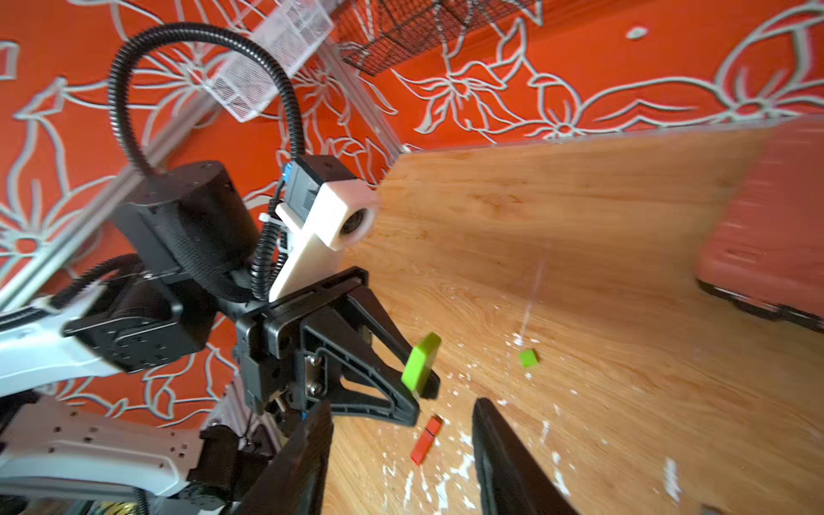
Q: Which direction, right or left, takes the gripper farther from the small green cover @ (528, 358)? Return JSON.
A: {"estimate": "left"}
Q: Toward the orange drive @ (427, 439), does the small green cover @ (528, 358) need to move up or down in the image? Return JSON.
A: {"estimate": "down"}
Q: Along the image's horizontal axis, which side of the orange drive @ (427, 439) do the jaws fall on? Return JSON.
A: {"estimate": "left"}
